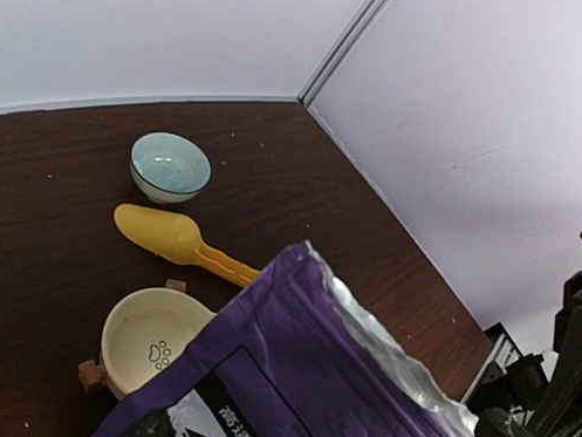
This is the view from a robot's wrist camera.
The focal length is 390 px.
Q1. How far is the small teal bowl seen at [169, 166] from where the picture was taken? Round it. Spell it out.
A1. Twenty-one inches.

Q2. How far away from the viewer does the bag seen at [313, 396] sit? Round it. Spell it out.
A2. Five inches.

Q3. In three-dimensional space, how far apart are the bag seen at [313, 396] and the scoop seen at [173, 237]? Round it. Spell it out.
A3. Fifteen inches.

